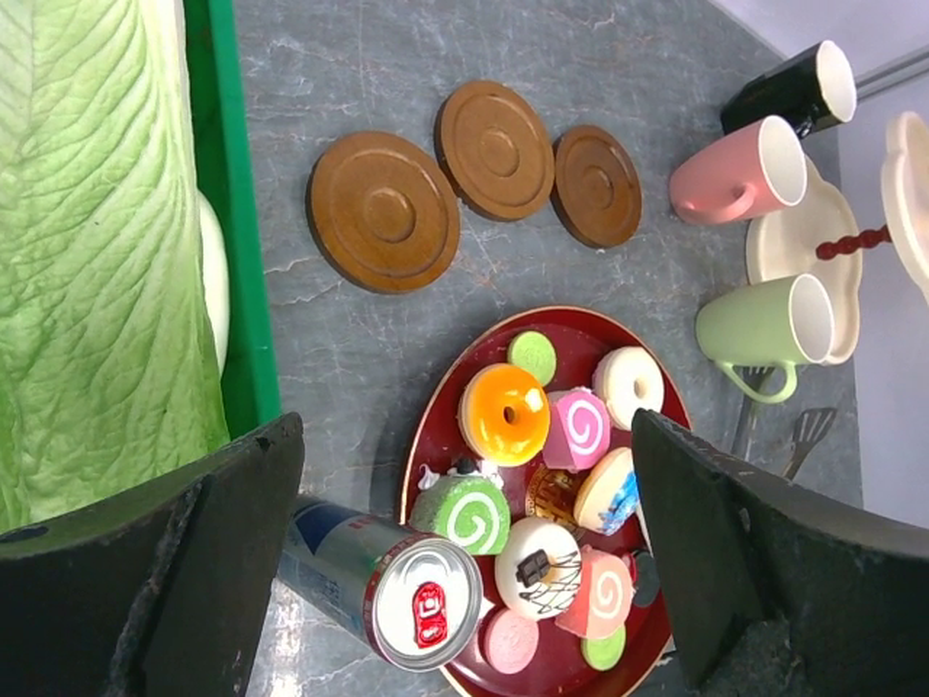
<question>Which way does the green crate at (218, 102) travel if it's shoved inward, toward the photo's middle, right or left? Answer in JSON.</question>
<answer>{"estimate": "right"}</answer>
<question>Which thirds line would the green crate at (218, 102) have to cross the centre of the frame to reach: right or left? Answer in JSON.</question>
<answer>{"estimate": "right"}</answer>
